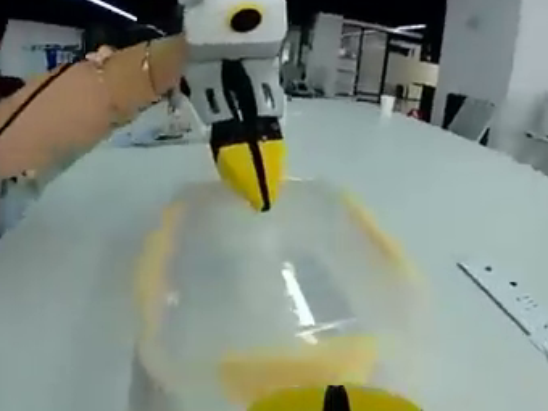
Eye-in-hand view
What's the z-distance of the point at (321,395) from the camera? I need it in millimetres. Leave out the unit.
95
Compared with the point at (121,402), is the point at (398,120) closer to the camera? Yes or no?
no
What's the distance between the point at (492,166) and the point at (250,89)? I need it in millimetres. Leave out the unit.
764
